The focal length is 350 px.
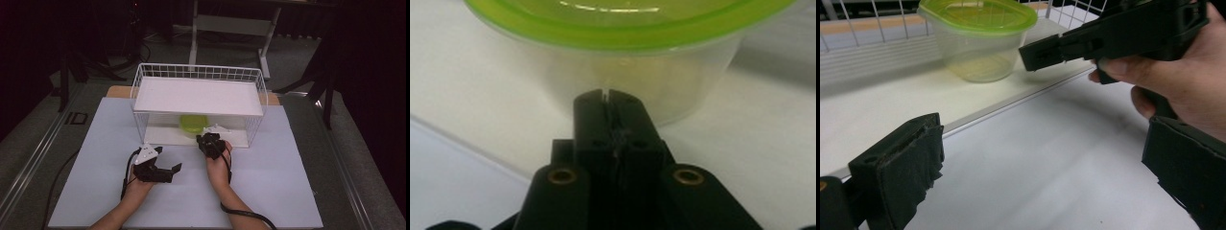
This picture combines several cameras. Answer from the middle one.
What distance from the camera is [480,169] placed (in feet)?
0.486

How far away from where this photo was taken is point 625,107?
9.3 cm

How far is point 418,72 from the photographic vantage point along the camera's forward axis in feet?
0.535

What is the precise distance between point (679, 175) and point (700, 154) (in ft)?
0.198

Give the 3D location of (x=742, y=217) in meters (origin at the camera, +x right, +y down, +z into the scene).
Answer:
(0.022, 0.017, 0.063)

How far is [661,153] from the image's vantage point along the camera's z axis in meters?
0.077

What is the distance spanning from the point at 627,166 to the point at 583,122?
1.7 centimetres

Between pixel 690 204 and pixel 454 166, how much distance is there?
0.119 m

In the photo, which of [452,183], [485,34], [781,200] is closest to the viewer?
[781,200]

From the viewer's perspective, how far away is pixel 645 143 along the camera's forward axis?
7.9cm

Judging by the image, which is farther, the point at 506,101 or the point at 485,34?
the point at 485,34

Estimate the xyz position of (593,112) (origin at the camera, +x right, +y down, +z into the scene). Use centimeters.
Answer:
(-0.5, -0.1, 9.1)

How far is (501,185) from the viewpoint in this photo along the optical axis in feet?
0.472

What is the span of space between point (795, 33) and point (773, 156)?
0.215 ft

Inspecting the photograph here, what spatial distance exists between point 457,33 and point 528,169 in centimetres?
9.4

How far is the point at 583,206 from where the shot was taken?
0.207ft

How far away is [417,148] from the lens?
155mm

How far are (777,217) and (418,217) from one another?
0.133m

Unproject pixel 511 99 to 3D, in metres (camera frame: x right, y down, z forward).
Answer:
(-0.045, -0.007, 0.151)

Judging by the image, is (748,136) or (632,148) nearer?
(632,148)

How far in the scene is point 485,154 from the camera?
14.2 cm

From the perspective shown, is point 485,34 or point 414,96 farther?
point 485,34

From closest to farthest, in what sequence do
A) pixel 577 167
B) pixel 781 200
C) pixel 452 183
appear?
pixel 577 167 < pixel 781 200 < pixel 452 183
